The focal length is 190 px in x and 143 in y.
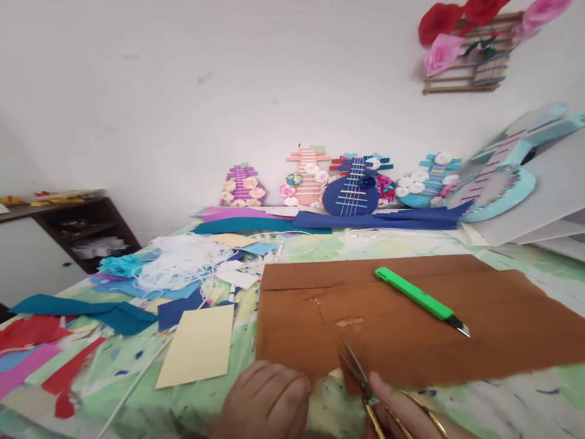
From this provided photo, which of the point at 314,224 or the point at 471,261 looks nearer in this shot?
the point at 471,261

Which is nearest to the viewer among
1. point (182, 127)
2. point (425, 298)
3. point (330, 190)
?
point (425, 298)

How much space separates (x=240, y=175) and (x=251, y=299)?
75.9cm

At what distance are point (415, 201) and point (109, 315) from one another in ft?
3.371

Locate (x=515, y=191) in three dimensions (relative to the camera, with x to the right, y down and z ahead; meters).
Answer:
(0.571, -0.094, 0.460)

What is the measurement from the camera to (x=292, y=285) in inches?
14.67

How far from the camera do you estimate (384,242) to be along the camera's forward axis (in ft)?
1.744

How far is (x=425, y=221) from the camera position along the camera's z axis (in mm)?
611

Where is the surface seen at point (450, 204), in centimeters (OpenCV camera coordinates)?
(56.5, -7.2, 65.3)

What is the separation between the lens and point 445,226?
570 mm

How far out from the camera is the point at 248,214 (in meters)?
0.771

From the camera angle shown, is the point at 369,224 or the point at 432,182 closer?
the point at 369,224

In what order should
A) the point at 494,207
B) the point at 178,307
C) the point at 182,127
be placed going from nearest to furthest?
the point at 178,307 < the point at 494,207 < the point at 182,127

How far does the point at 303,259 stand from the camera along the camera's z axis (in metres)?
0.489

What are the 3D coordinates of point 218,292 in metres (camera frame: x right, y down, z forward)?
(-0.150, 0.196, 0.394)

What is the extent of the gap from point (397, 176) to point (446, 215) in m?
0.309

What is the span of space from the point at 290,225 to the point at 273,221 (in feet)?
0.223

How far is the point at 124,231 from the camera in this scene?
1417 millimetres

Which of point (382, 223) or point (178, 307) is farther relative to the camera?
point (382, 223)

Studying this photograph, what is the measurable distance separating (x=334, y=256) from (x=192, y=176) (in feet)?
3.398

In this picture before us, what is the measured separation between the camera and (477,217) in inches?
20.69

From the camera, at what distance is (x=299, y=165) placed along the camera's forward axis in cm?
84.8

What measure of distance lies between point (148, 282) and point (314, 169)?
2.354ft
